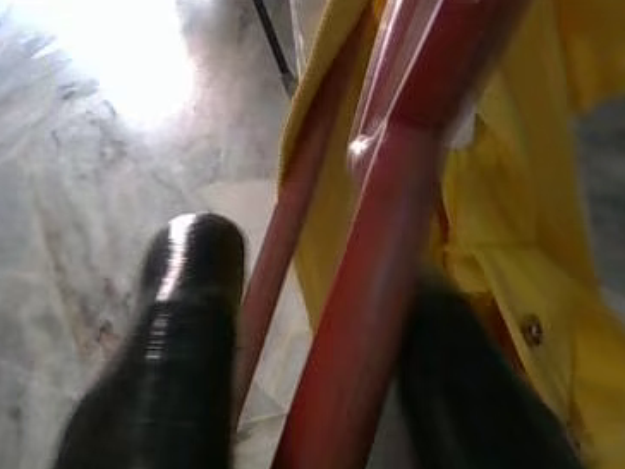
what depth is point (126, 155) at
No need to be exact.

Approx. 56 inches.

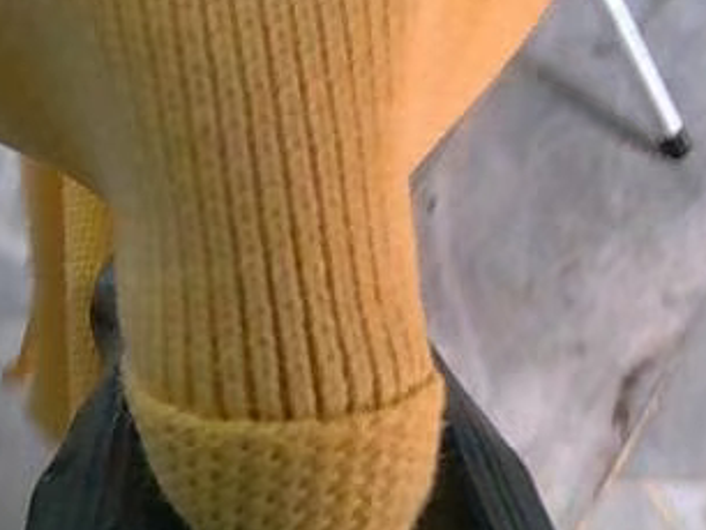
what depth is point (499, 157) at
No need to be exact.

Approx. 41 inches.

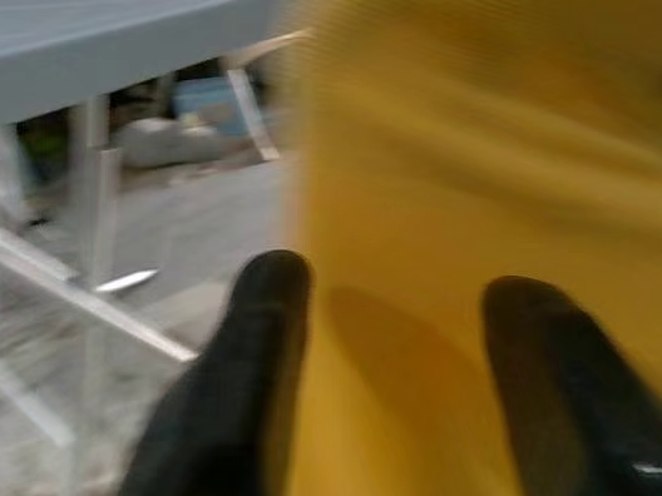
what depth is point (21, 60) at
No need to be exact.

Approx. 15 inches.

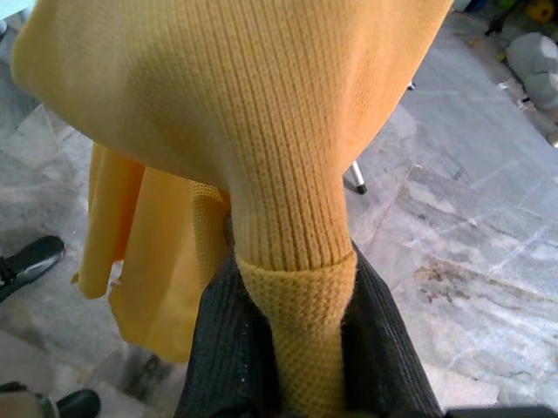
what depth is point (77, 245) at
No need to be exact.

Approx. 31 inches.

